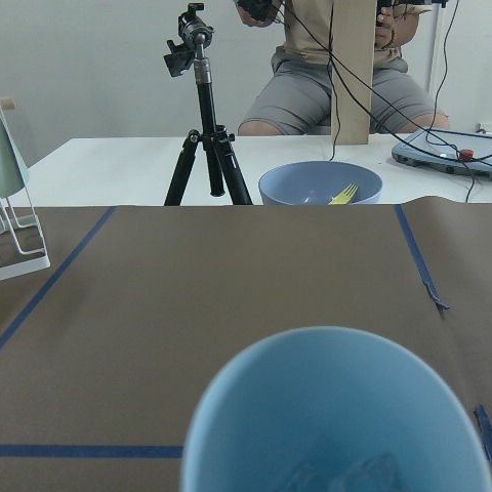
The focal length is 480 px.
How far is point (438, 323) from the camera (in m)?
0.436
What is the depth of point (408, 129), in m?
1.324
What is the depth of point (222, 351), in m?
0.411
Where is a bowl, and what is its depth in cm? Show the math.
Pixel: (311, 181)
Endpoints: (258, 182), (381, 182)
Apparent size = 381 - 258 = 123 px
Real size: about 19.4 cm
Distance from the camera = focal length * real size / apparent size = 480 * 19.4 / 123 = 75.7 cm
